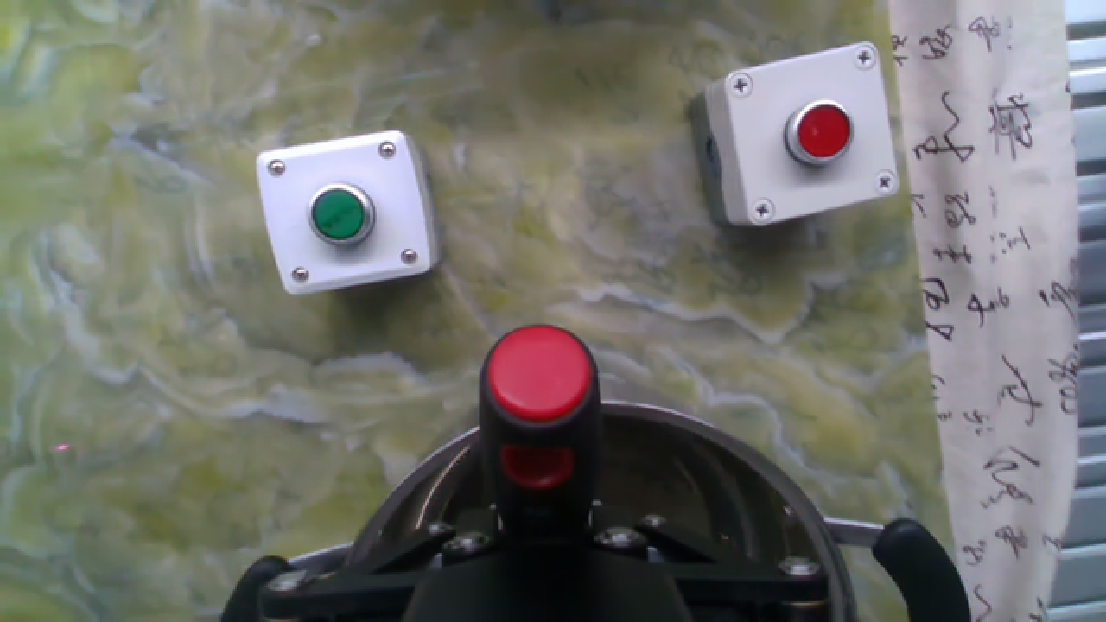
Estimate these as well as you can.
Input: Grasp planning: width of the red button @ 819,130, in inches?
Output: 1.1 inches
